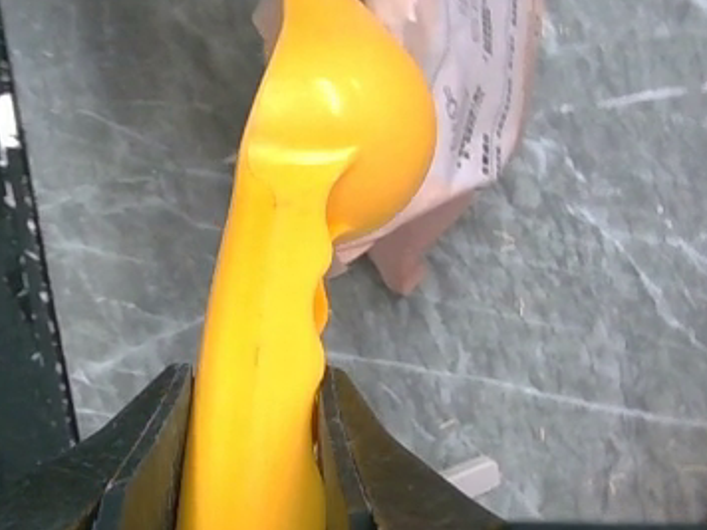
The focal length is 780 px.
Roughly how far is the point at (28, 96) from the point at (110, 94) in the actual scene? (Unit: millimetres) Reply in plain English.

I'd say 43 mm.

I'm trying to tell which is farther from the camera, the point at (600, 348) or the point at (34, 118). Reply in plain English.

Probably the point at (600, 348).

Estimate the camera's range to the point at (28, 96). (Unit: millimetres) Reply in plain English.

About 407 mm from the camera.

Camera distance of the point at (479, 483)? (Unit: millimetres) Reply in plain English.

Close to 451 mm.

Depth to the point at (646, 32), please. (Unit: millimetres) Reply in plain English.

Estimated at 497 mm.

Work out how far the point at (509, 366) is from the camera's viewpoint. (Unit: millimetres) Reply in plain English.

It's 467 mm away.

